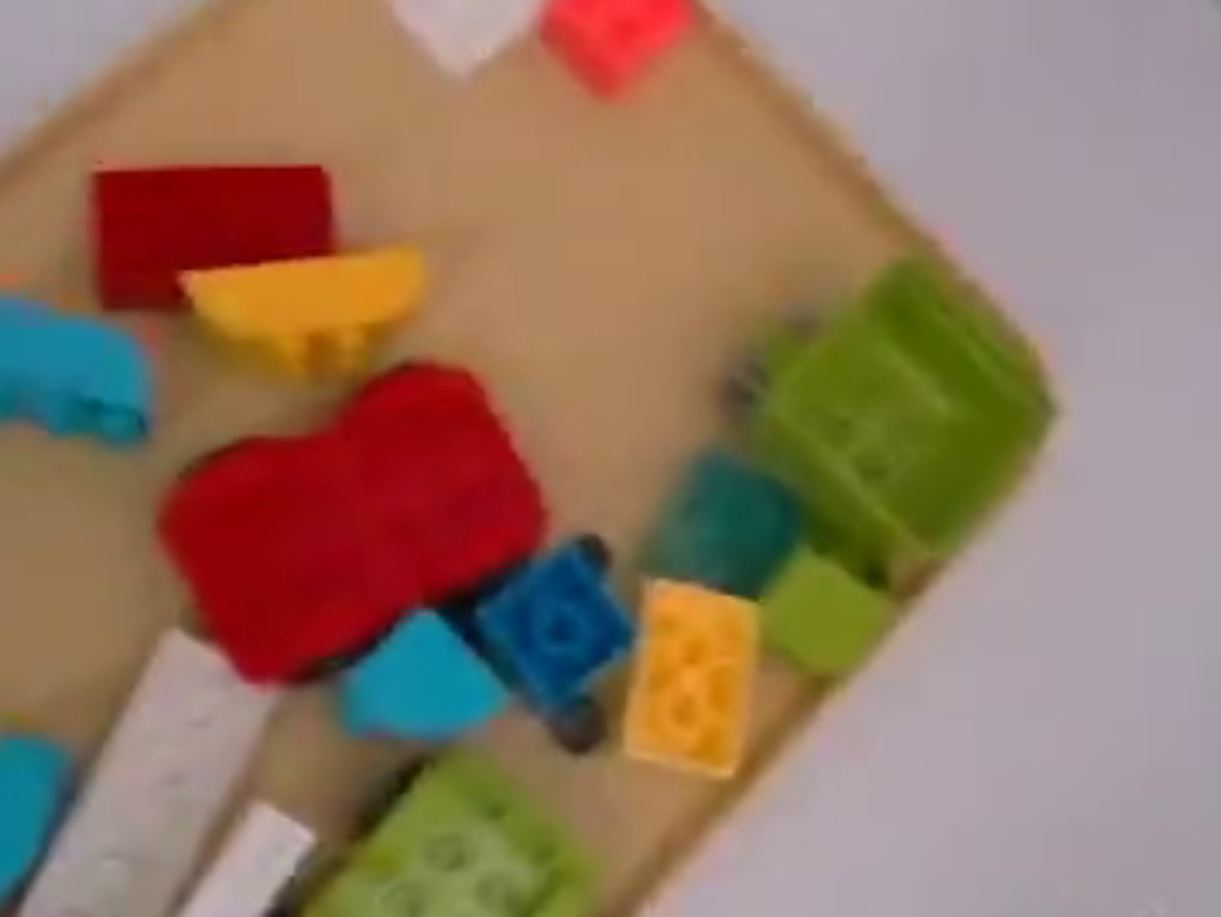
the yellow brick located at (689,682) camera depth: 0.36 metres
the yellow brick located at (689,682) real-world length: 0.05 metres
the yellow brick located at (689,682) span across: 0.03 metres
camera-to-dark red brick located at (217,237) distance: 0.35 metres
